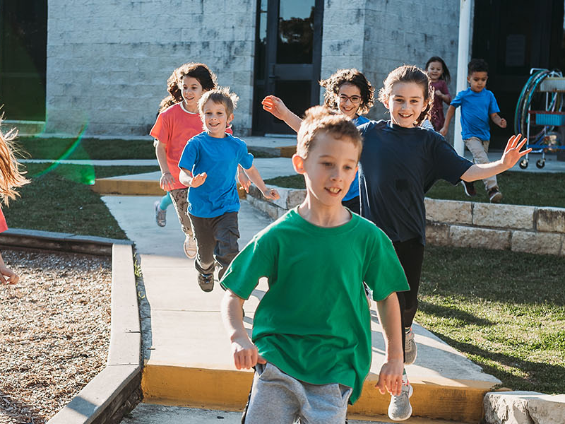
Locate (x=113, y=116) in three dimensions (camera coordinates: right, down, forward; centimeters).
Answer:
(-385, -216, 2243)

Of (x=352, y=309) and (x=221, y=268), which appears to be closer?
(x=352, y=309)

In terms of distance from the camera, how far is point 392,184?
441 cm

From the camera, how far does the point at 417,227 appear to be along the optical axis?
443cm

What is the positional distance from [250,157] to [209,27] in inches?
596

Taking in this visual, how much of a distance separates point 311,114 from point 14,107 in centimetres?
2242

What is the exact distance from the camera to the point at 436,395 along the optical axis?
4.45 meters

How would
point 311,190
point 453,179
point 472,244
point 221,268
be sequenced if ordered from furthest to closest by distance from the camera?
point 472,244 > point 221,268 > point 453,179 > point 311,190

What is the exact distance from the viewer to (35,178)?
1445 centimetres

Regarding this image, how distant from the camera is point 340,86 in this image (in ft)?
17.0

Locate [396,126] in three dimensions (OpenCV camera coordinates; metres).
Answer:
(0.52, -0.39, 4.52)

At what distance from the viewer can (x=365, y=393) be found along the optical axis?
447 cm

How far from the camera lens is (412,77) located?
4434 mm

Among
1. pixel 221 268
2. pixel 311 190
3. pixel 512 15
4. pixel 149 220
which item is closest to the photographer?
pixel 311 190

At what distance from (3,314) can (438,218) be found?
4322mm

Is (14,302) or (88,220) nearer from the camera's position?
(14,302)

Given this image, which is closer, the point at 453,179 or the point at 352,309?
the point at 352,309

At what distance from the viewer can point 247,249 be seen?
9.57ft

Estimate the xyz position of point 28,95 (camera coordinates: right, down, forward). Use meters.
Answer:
(-6.25, -2.88, 24.21)

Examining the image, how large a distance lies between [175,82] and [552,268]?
3.30m

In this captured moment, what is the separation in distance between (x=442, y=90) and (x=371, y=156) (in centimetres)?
714

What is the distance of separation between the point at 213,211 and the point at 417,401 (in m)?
2.08

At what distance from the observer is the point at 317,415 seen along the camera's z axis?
2.88 m
